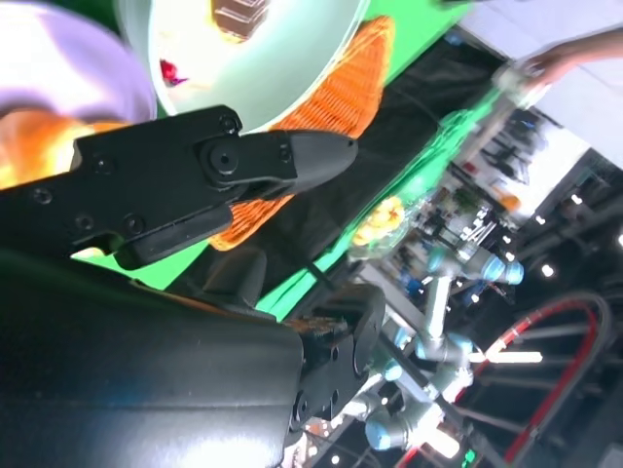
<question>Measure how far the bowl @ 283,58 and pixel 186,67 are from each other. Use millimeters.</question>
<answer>87 millimeters.</answer>
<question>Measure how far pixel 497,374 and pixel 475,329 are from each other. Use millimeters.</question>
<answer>868 millimeters.</answer>
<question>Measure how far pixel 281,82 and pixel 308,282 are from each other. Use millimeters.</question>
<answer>744 millimeters.</answer>
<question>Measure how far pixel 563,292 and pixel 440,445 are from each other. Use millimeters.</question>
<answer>2487 millimeters.</answer>
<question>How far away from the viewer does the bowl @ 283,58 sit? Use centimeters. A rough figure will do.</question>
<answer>34 centimeters.</answer>
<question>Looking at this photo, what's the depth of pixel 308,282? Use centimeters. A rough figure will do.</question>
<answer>104 centimeters.</answer>
